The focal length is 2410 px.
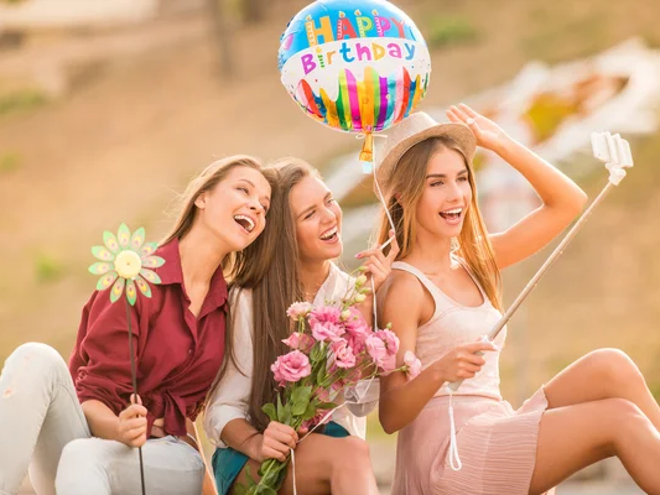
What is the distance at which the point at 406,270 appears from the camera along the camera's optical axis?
18.7ft

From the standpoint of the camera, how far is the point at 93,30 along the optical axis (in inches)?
881

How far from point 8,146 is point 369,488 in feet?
54.4

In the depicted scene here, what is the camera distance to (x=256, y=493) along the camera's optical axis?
524cm

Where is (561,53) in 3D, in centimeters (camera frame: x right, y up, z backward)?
(193, 161, -2004)

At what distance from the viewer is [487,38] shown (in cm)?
2053

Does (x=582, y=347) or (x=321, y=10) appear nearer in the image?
(x=321, y=10)

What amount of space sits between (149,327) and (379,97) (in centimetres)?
78

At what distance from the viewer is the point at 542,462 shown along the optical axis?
508 centimetres

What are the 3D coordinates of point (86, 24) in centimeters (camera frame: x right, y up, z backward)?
(-227, 208, -2242)

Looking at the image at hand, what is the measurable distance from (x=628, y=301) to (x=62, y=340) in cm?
454

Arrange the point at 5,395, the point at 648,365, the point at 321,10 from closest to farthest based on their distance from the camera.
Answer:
the point at 5,395
the point at 321,10
the point at 648,365

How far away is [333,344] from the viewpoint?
5.23 metres

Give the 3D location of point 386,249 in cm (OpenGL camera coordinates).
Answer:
(14, 0, -583)

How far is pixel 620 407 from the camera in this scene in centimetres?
496

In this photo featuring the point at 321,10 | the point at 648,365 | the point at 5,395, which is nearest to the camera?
the point at 5,395

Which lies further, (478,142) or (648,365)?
(648,365)

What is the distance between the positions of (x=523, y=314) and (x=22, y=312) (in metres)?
4.27

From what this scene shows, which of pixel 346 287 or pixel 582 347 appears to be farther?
pixel 582 347

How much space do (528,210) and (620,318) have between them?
1.22 meters

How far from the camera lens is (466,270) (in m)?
5.94

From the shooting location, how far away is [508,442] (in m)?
5.15

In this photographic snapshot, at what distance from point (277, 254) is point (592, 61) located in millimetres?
14341
